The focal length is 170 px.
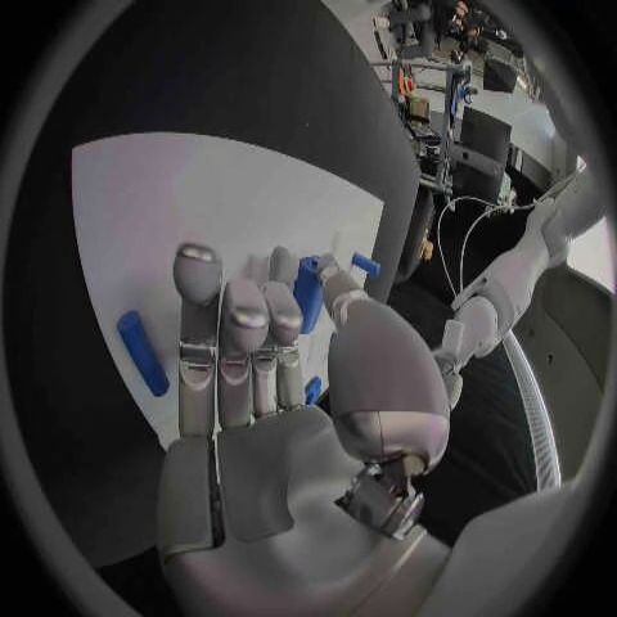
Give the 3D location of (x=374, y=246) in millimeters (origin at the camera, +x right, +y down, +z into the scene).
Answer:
(146, -101, 327)

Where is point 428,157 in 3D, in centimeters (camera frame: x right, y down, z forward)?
(114.5, -110.3, 109.8)

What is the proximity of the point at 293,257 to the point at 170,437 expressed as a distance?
19.2 cm

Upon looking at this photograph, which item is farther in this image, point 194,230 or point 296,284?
point 296,284

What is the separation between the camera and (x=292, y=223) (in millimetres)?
147

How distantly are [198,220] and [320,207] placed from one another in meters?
0.118

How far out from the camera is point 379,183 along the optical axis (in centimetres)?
25.0

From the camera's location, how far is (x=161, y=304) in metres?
0.089

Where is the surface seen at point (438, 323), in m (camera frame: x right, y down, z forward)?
(1.684, 0.155, 1.753)

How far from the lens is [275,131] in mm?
103

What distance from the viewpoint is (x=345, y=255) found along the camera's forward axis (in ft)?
0.766

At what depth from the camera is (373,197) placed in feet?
0.797

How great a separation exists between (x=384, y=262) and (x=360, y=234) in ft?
0.745

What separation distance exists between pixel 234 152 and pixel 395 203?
14.97 inches

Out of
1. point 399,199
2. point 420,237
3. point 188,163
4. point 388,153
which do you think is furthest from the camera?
point 420,237

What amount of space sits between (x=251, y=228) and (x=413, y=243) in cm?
141.5

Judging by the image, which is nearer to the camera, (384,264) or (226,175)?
(226,175)

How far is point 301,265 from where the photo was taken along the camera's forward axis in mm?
143

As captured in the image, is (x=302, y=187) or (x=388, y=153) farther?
(x=388, y=153)

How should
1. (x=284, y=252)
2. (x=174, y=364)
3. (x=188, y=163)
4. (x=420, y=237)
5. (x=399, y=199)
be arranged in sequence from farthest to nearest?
(x=420, y=237)
(x=399, y=199)
(x=284, y=252)
(x=174, y=364)
(x=188, y=163)

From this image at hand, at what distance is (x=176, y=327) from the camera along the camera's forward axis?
4.04 inches

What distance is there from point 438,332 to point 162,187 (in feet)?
7.438

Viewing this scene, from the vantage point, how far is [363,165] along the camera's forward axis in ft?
0.647
